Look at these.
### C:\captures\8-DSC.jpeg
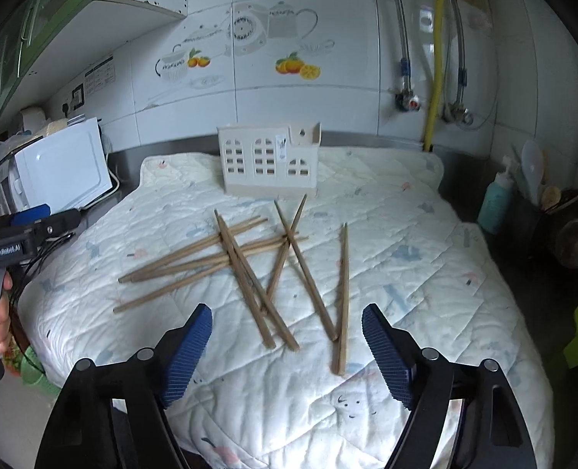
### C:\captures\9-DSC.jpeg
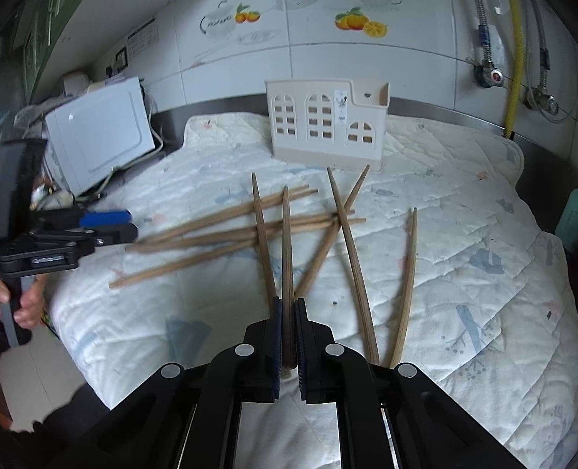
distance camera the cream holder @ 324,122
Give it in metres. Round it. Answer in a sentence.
In this image, the depth of the cream holder @ 324,122 is roughly 0.32 meters.
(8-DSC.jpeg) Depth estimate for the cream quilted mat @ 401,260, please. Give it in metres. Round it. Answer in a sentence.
Measured from the camera, the cream quilted mat @ 401,260 is 0.28 meters away.
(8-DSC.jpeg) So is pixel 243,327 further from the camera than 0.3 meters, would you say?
no
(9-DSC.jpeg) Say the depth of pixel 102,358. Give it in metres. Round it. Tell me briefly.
The camera sees pixel 102,358 at a depth of 0.12 meters.
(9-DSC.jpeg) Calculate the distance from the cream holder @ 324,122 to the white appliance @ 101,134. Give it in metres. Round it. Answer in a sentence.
Going straight from the cream holder @ 324,122 to the white appliance @ 101,134 covers 0.55 meters.
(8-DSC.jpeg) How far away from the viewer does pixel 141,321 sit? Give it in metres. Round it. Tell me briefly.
In camera coordinates, pixel 141,321 has a depth of 0.21 meters.
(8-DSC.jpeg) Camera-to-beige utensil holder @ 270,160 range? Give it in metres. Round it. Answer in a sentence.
The camera depth at the beige utensil holder @ 270,160 is 0.42 meters.
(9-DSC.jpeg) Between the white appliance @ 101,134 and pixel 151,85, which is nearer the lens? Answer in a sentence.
Between pixel 151,85 and the white appliance @ 101,134, the one that comes first in depth is the white appliance @ 101,134.
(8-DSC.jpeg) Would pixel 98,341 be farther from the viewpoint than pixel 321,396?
yes
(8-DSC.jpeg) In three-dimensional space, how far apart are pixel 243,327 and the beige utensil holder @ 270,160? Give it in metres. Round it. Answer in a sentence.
As the crow flies, pixel 243,327 to the beige utensil holder @ 270,160 is 0.31 meters.
